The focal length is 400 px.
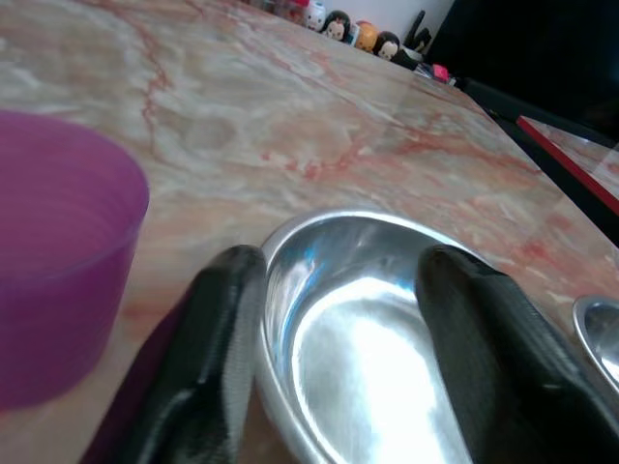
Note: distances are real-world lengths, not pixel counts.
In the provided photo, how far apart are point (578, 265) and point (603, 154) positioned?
0.703 meters

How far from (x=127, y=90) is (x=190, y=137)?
0.081 metres

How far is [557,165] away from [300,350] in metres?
0.831

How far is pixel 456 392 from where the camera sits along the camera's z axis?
0.080 meters

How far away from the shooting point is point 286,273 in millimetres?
195

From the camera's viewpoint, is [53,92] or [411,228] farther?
[53,92]

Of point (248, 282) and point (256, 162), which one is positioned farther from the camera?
point (256, 162)

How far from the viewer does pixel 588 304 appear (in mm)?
265

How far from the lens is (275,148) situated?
0.360 m

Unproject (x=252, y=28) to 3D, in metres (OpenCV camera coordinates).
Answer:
(-0.101, -0.342, 0.656)

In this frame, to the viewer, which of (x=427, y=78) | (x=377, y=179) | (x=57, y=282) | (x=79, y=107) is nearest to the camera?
(x=57, y=282)

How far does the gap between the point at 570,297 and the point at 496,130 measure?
47.0 centimetres

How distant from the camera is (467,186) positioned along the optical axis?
46.7cm

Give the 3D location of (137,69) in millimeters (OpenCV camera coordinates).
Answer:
(-172, -161, 384)

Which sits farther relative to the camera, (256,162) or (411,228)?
(256,162)

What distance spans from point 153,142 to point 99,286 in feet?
0.675

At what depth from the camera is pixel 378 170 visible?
40.6 centimetres

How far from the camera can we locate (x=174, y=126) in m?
0.326

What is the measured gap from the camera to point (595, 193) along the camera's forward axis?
0.719 m

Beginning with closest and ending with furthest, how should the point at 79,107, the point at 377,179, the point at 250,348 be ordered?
1. the point at 250,348
2. the point at 79,107
3. the point at 377,179

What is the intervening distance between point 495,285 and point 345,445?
4.99 inches

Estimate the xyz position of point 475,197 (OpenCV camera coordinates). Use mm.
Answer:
(183, -41, 449)

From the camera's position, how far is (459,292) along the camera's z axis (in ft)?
0.264
